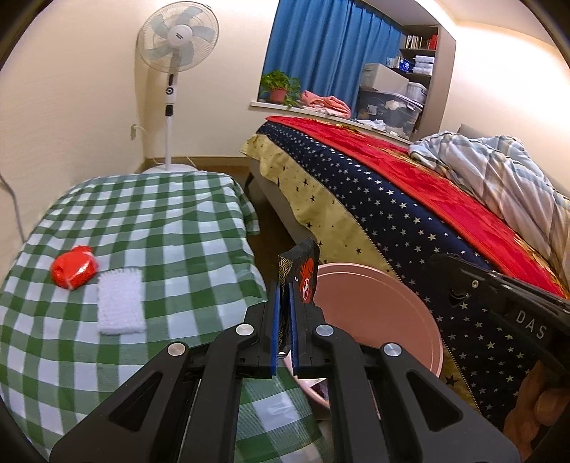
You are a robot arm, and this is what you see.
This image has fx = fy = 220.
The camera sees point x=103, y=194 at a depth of 14 inches.
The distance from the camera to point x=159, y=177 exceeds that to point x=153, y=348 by 11 inches.
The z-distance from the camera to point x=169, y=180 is 18 inches.
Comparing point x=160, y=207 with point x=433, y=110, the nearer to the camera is point x=160, y=207.
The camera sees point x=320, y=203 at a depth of 21 inches.
